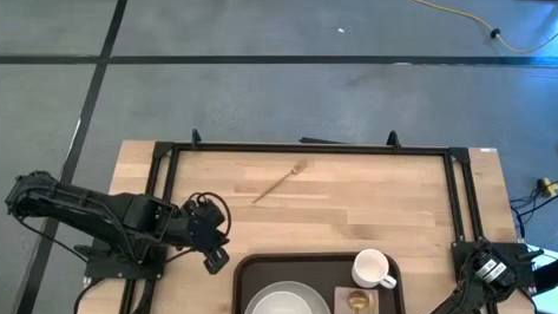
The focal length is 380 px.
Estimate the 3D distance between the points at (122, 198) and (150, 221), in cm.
6.4
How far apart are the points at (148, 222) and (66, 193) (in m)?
0.157
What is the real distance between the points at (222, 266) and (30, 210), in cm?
37.5
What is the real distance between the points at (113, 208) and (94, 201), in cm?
4.0
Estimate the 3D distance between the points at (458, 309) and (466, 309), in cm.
1.3
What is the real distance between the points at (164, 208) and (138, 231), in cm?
6.9
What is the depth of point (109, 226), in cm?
86.7
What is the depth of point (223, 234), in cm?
89.5
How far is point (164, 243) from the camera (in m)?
0.730
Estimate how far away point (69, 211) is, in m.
0.795
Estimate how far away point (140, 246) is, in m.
0.917
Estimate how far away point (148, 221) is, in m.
0.683
